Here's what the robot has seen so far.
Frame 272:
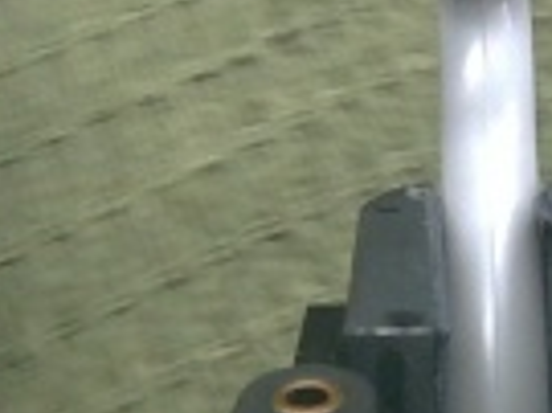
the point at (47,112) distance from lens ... 0.250m.
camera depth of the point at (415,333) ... 0.077m.
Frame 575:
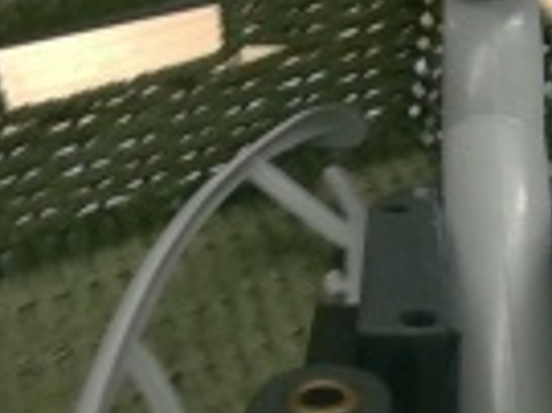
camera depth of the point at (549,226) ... 0.103m.
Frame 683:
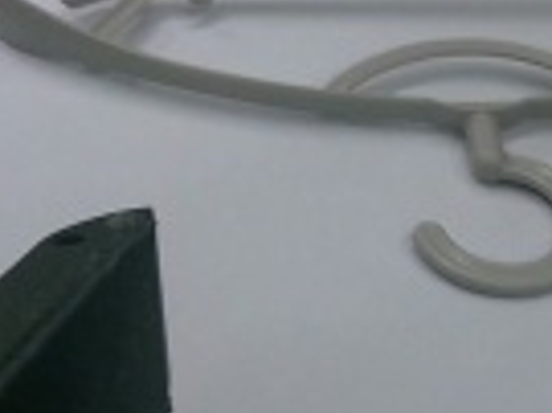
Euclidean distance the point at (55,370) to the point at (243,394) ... 0.178m.
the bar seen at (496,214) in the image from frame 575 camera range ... 0.101m.
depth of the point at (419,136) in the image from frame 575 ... 0.407m.
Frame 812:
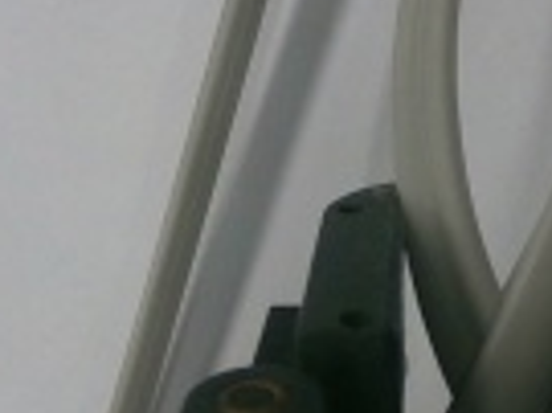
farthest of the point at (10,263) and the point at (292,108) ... The point at (10,263).
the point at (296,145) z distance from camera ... 0.165m.
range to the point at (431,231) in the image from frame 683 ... 0.288m.
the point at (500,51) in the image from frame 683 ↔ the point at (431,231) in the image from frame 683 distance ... 0.114m.
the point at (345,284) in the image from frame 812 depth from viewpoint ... 0.087m.
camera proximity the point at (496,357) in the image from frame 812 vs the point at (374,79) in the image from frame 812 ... The point at (496,357) in the image from frame 812.
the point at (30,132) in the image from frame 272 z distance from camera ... 0.248m.
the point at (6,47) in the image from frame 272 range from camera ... 0.262m.
